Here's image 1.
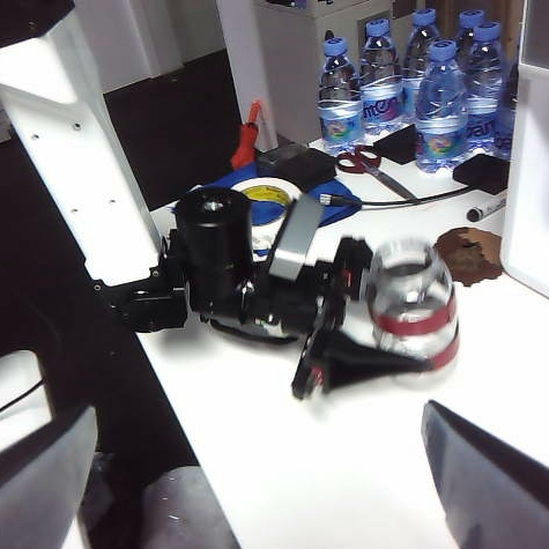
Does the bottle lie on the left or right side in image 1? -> Right.
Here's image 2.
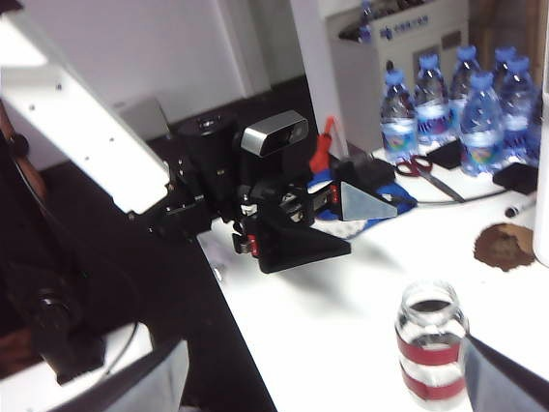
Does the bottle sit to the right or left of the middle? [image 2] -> Right.
